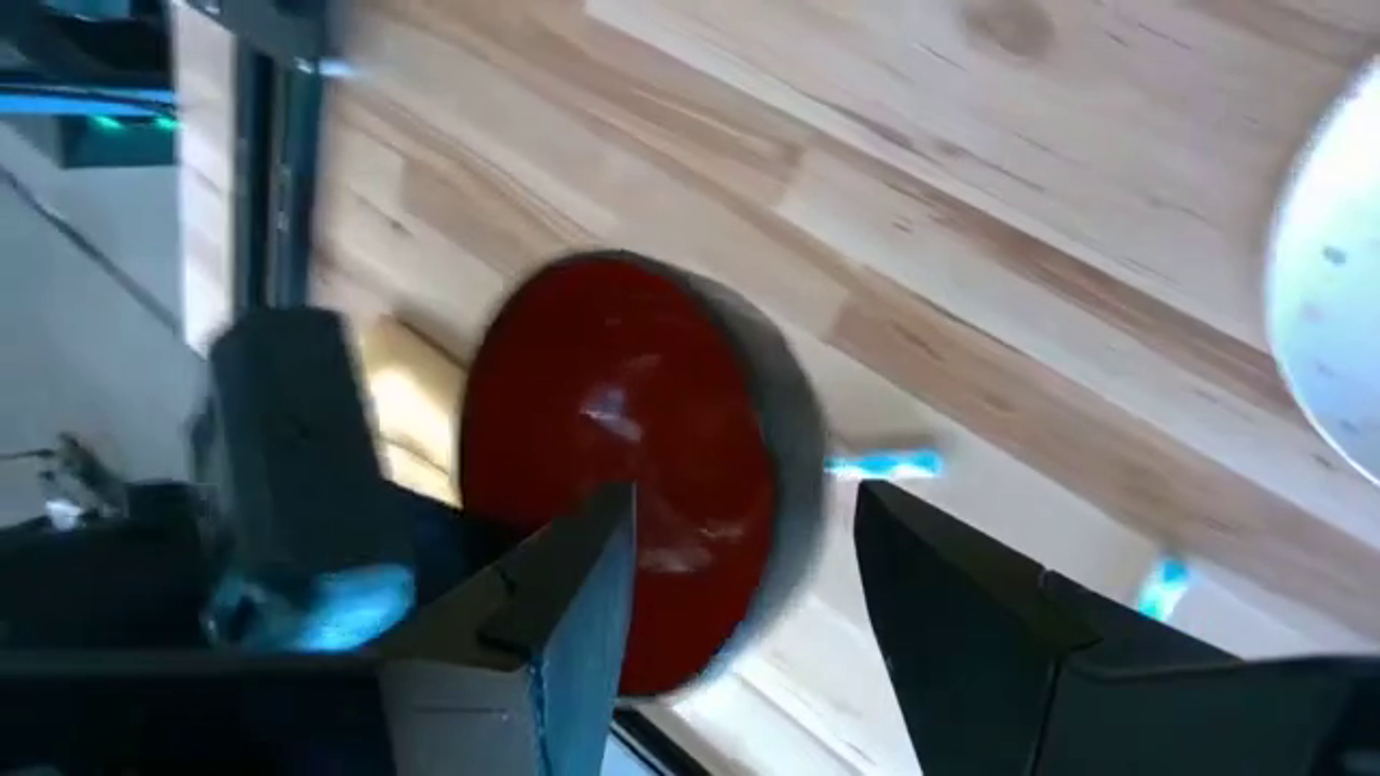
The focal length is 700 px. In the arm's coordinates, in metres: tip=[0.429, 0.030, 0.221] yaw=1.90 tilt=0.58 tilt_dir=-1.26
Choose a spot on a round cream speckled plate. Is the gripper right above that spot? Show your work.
Round cream speckled plate: at (1325, 240)
Going straight down, the gripper lands at: (1024, 285)
Offset right in the image ≈ 0.092 m
Offset up in the image ≈ 0.025 m
Image right, in the arm's axes = (cos(yaw), sin(yaw)) = (cos(1.90), sin(1.90)) = (-0.323, 0.946)
Image up, in the arm's axes = (-sin(yaw), cos(yaw)) = (-0.946, -0.323)
Move = offset right * image right + offset up * image up = 0.092 * (-0.323, 0.946) + 0.025 * (-0.946, -0.323) = (-0.053, 0.079) m
Target = tip + move = (0.429, 0.030) + (-0.053, 0.079) = (0.376, 0.109) m
Length of the move = sqrt((-0.053)^2 + 0.079^2) = 0.095 m
Lined up (within 0.02 m)? 0.095 >= 0.02, so no
